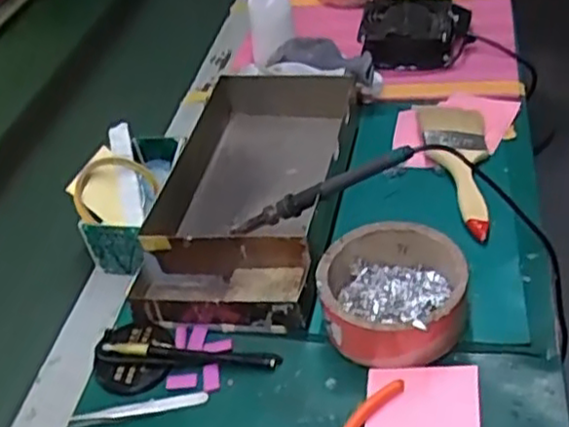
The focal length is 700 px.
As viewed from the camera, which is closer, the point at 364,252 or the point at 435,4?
the point at 364,252

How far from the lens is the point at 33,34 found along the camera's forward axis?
4.021 feet

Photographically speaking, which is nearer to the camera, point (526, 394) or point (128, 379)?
point (526, 394)

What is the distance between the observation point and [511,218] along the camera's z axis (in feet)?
2.136

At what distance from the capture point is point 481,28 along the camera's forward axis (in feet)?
3.185

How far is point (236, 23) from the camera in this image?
1090 millimetres

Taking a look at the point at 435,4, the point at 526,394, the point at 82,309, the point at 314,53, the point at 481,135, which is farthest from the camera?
the point at 435,4

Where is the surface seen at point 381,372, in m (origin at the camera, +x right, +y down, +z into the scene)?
(0.079, 0.129, 0.568)

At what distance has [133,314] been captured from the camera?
0.631 metres

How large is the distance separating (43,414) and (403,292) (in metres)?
0.317

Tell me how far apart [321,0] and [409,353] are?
2.242ft

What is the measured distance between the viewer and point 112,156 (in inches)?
27.85

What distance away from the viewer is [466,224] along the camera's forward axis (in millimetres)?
675

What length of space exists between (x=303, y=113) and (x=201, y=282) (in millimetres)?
280

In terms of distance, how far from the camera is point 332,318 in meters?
0.564

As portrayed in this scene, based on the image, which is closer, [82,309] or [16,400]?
[16,400]

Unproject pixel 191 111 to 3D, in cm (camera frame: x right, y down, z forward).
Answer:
(-11.9, -13.1, 90.1)

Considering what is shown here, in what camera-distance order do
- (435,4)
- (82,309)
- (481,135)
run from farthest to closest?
1. (435,4)
2. (481,135)
3. (82,309)

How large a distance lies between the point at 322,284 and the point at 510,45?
523 mm

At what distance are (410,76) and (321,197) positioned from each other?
310 millimetres

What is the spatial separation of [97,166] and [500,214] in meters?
0.395

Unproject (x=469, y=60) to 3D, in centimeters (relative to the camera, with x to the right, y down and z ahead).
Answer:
(24.0, -19.8, 89.5)

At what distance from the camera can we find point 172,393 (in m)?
0.588
